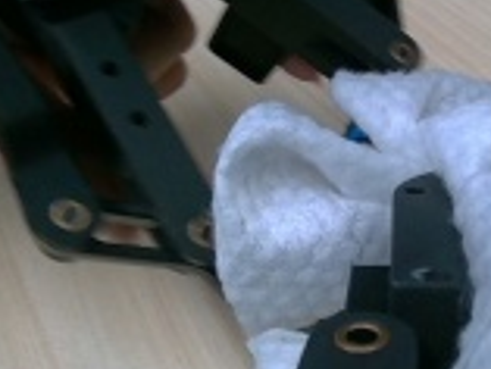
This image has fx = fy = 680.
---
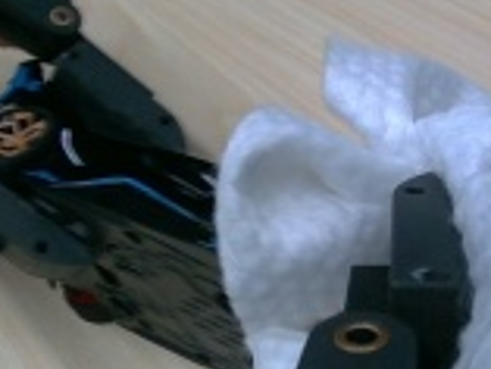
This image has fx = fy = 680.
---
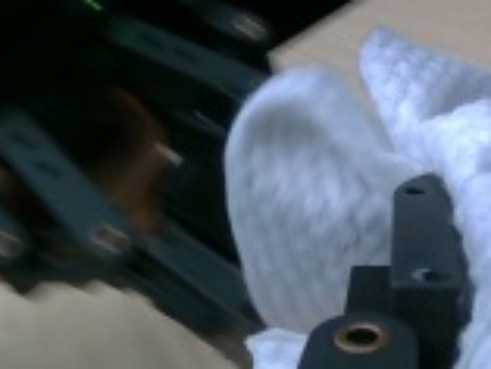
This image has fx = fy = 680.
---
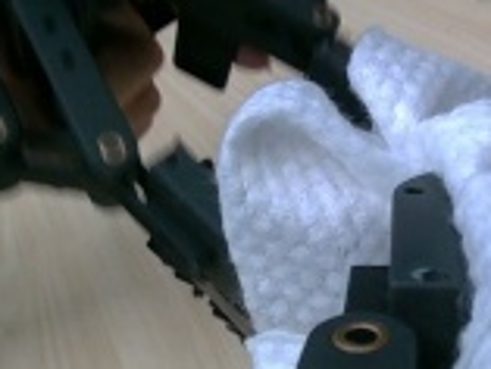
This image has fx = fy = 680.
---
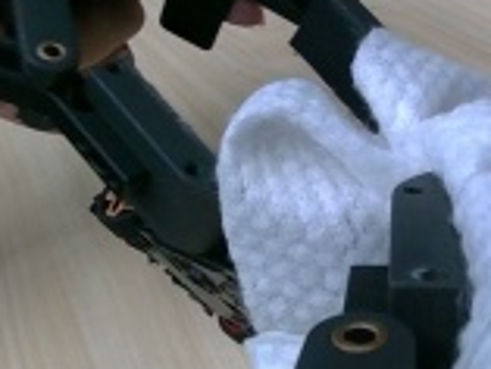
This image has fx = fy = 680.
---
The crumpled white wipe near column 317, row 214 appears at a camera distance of 12.1 centimeters.
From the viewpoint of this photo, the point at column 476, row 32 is 26.9 centimeters away.
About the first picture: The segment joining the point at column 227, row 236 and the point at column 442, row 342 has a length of 4.4 centimeters.
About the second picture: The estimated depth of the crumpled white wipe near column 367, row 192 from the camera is 11.5 centimeters.
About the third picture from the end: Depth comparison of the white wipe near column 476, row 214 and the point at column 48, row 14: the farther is the point at column 48, row 14.
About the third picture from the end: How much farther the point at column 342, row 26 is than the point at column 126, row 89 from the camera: 35.7 centimeters.
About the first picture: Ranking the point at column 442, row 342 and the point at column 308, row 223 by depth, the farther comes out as the point at column 308, row 223.
